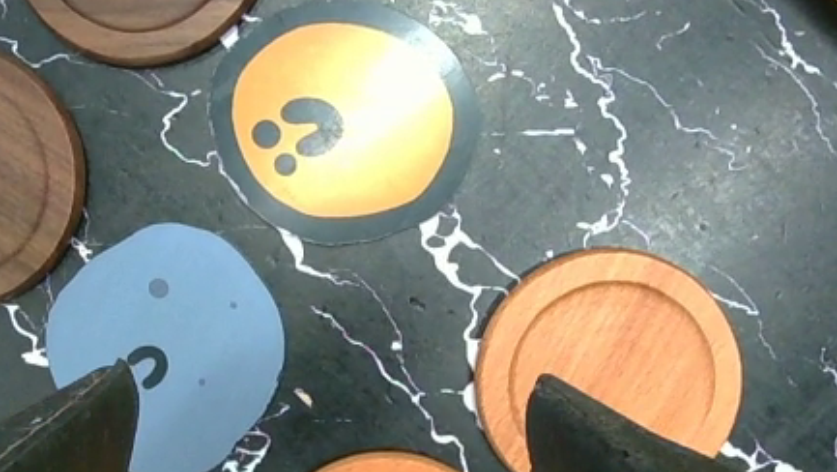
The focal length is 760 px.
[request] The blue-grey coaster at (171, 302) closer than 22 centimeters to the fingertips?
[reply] yes
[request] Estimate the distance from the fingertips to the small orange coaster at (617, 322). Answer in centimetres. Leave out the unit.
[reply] 14.3
